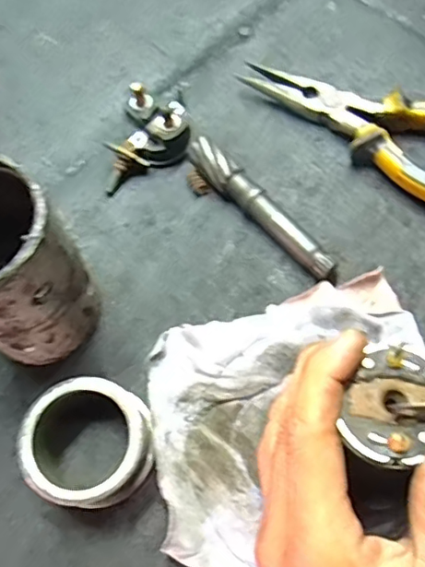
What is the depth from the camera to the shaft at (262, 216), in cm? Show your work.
Edges: (189, 143), (334, 281)
Physical span across the view ≈ 12.3 cm
Apparent span = √((334 - 189)² + (281 - 143)²) = 200 px
Focal length ≈ 550 px
Distance from the camera = focal length × physical span / apparent span = 550 × 12.3 / 200 = 33.8 cm
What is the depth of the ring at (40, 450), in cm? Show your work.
Edges: (16, 443), (152, 443)
Physical span across the view ≈ 7.1 cm
Apparent span = 152 - 16 = 136 px
Distance from the camera = focal length × physical span / apparent span = 550 × 7.1 / 136 = 28.7 cm
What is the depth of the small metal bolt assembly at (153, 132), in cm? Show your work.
Edges: (179, 90), (107, 196)
Physical span across the view ≈ 8.3 cm
Apparent span = √((179 - 107)² + (196 - 90)²) = 128 px
Distance from the camera = focal length × physical span / apparent span = 550 × 8.3 / 128 = 35.7 cm
